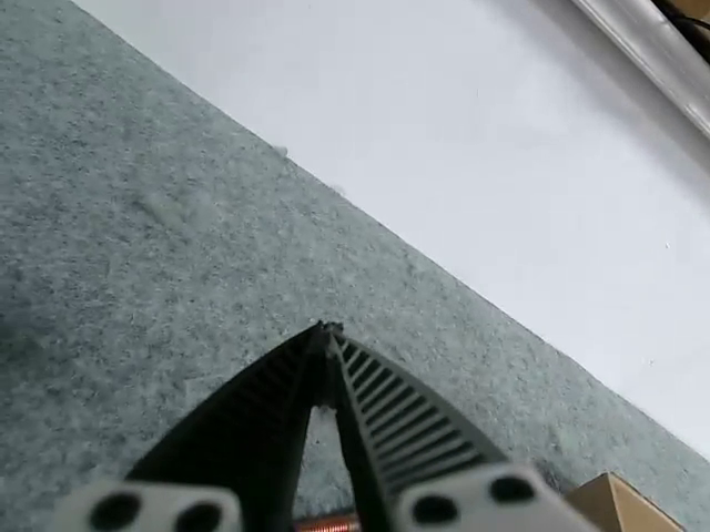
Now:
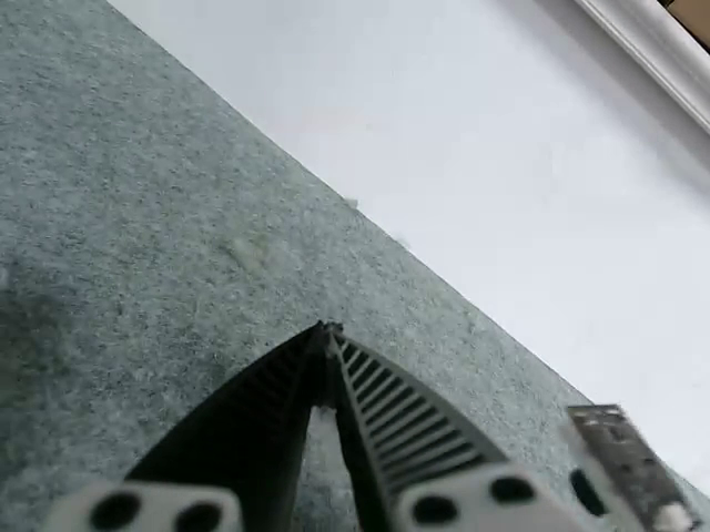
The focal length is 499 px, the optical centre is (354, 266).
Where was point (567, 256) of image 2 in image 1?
[500, 191]
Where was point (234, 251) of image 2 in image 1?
[150, 206]
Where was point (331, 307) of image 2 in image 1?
[262, 258]
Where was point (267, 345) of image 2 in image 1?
[193, 302]
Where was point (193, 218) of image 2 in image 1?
[100, 174]
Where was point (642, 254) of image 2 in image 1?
[571, 184]
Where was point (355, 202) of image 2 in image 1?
[285, 149]
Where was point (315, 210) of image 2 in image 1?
[241, 159]
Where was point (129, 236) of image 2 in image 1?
[24, 196]
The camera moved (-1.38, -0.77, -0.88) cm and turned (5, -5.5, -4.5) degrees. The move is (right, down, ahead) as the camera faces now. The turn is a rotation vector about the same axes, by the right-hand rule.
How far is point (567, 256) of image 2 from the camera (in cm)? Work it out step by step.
Match in image 1: (500, 191)
Lens distortion: small
Corrected for the turn = (500, 191) rotated by (-5, 5.5, 4.5) degrees = (556, 247)
Parallax in x = 556 − 567 = -11 px
Pixels from centre = 556 − 354 = 202 px
Depth = (focal length × move right − pixels from centre × move ahead) ÷ parallax = (499 × (-1.38) − 202 × (-0.88)) ÷ (-11) = (-688.62 − (-177.76)) ÷ (-11) = -510.86 ÷ (-11) = 46.4 cm
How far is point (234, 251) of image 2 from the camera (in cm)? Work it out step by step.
Match in image 1: (150, 206)
Lens distortion: small
Corrected for the turn = (150, 206) rotated by (-5, 5.5, 4.5) degrees = (209, 238)
Parallax in x = 209 − 234 = -25 px
Pixels from centre = 209 − 354 = -145 px
Depth = (focal length × move right − pixels from centre × move ahead) ÷ parallax = (499 × (-1.38) − (-145) × (-0.88)) ÷ (-25) = (-688.62 − 127.6) ÷ (-25) = -816.22 ÷ (-25) = 32.6 cm
